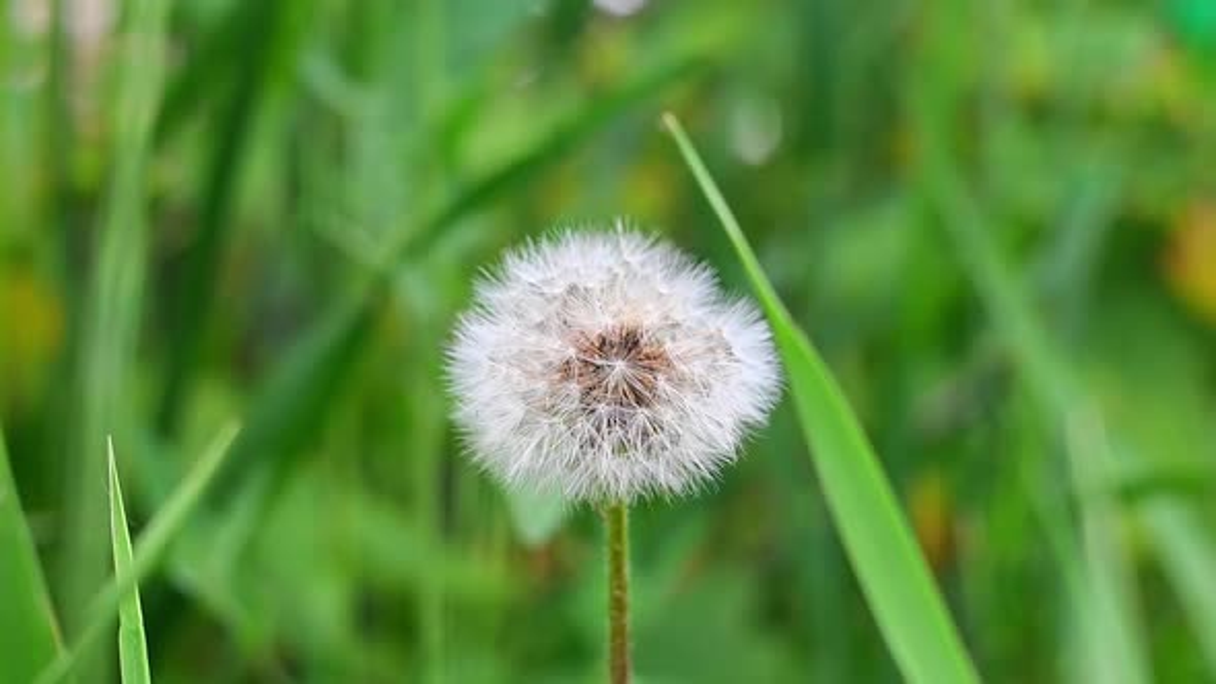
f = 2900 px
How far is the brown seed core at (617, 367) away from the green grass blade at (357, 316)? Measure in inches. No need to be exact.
approximately 5 inches
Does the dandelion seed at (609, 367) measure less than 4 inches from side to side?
yes
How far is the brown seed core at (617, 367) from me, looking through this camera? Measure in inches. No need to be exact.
approximately 14 inches
